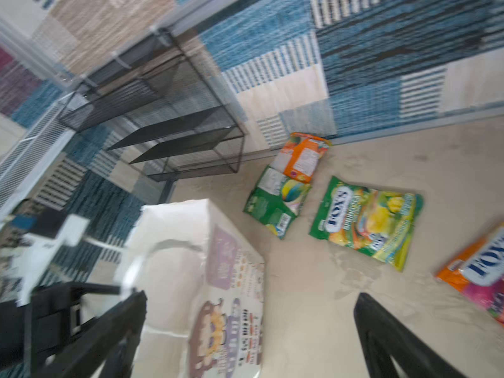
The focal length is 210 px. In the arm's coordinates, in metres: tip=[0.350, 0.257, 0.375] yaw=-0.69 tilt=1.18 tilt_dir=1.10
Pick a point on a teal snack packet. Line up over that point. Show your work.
Teal snack packet: at (277, 196)
Going straight down, the gripper lands at: (352, 345)
Gap right in the image ≈ -0.085 m
Gap up in the image ≈ 0.280 m
Image right, in the arm's axes = (cos(yaw), sin(yaw)) = (cos(-0.69), sin(-0.69)) = (0.771, -0.637)
Image up, in the arm's axes = (-sin(yaw), cos(yaw)) = (0.637, 0.771)
Move = gap right · image right + gap up · image up = -0.085 · (0.771, -0.637) + 0.280 · (0.637, 0.771) = (0.113, 0.270) m
Goal = tip + move = (0.350, 0.257) + (0.113, 0.270) = (0.463, 0.527) m
Length of the move = √(0.113² + 0.270²) = 0.293 m
Already lined up (within 0.02 m)? 0.293 ≥ 0.02, so no
